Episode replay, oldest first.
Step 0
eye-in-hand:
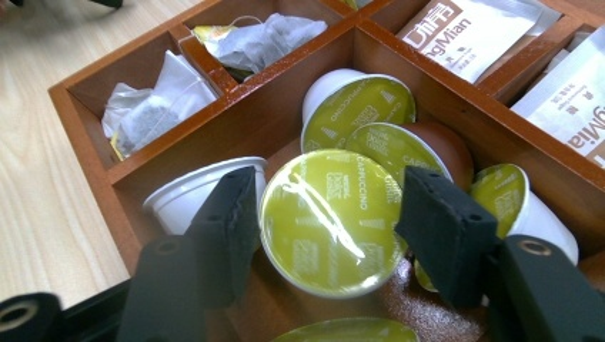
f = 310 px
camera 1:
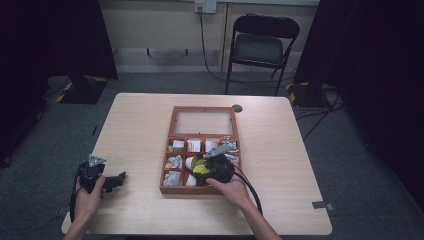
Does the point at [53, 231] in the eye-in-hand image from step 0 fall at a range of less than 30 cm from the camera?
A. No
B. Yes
B. Yes
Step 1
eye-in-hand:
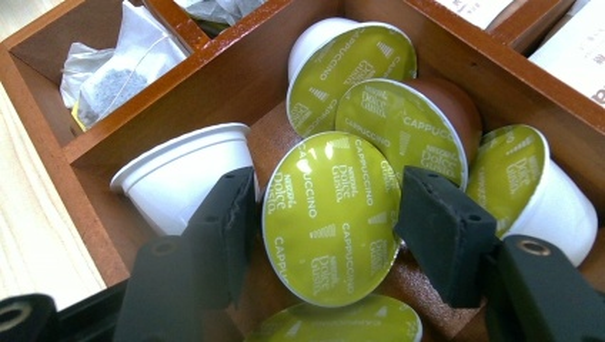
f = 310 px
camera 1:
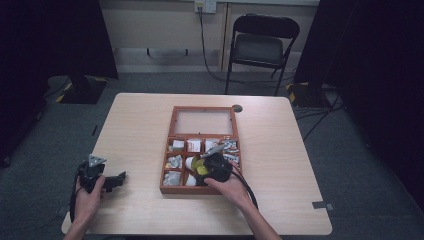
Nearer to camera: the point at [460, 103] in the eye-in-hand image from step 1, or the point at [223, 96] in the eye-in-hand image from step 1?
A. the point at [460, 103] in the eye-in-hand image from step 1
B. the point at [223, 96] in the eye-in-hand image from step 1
A. the point at [460, 103] in the eye-in-hand image from step 1
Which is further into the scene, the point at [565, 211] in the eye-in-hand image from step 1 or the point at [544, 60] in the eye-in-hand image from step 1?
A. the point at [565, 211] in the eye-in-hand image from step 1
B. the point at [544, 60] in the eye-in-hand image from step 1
B. the point at [544, 60] in the eye-in-hand image from step 1
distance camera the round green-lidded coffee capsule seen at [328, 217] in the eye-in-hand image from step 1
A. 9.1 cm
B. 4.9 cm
A. 9.1 cm
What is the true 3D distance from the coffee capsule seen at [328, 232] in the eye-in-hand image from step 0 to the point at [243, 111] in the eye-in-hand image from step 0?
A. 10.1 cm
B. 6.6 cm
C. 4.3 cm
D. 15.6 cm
B. 6.6 cm
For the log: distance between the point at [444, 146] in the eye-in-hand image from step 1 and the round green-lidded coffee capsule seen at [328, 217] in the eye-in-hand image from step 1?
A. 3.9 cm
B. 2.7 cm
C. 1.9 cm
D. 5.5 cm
A. 3.9 cm
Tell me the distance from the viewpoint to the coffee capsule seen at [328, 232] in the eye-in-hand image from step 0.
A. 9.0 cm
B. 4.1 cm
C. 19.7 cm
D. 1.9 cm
A. 9.0 cm
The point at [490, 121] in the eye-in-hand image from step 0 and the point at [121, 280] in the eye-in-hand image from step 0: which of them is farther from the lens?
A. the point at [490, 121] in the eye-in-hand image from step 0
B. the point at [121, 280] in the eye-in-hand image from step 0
B. the point at [121, 280] in the eye-in-hand image from step 0
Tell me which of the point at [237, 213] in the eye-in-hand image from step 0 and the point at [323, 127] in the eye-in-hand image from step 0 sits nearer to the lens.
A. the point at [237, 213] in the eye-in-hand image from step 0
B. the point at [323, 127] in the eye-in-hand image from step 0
A. the point at [237, 213] in the eye-in-hand image from step 0
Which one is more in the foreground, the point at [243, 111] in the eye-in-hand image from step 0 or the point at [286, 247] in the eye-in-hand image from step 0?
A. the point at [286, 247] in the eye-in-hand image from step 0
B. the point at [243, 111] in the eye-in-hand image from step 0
A. the point at [286, 247] in the eye-in-hand image from step 0
